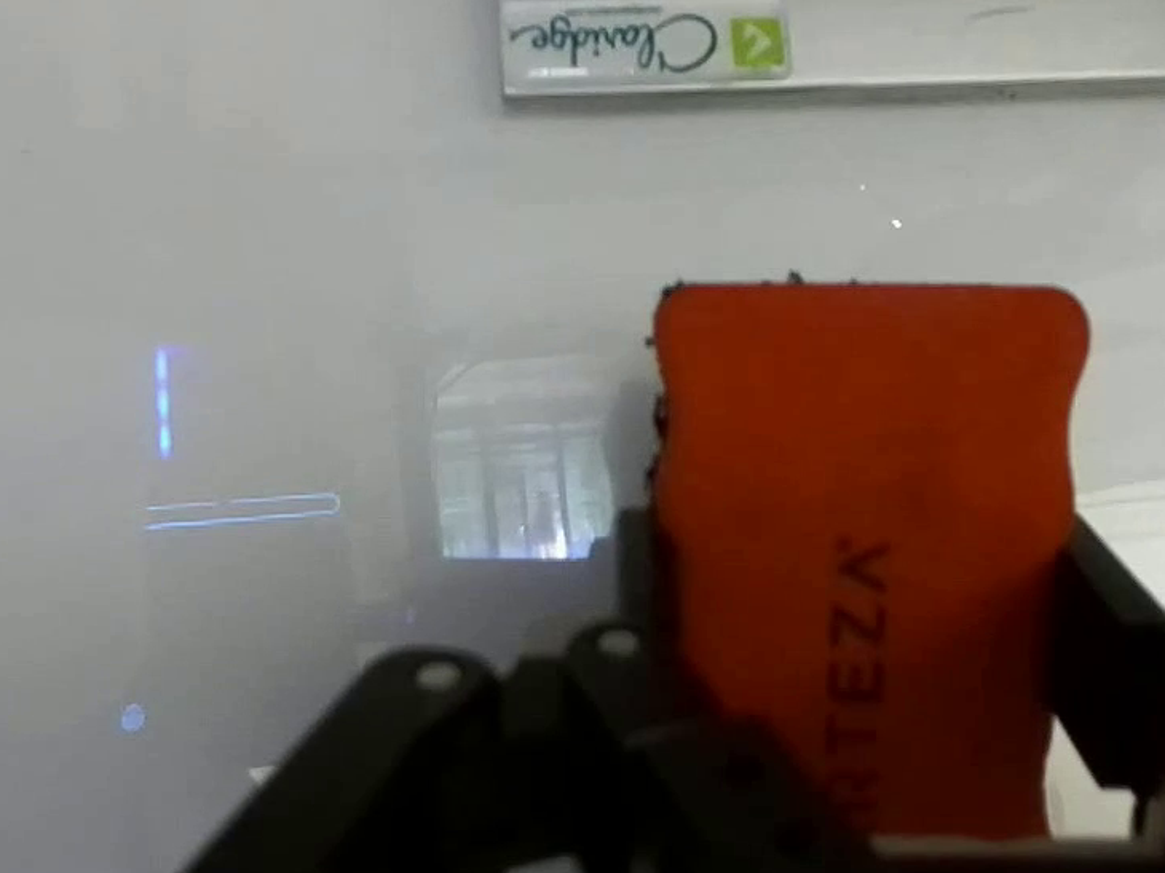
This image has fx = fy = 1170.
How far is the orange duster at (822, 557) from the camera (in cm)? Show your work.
Actual span ≈ 5.2 cm
Opposite edges: (658, 552), (1060, 565)
Span in pixels = √((1060 − 658)² + (565 − 552)²) = 402 px
Depth = focal length × actual span ÷ span in pixels = 1170 × 5.2 ÷ 402 = 15.1 cm
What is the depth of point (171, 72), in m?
0.206
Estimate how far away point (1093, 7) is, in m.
0.213
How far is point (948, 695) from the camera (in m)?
0.153
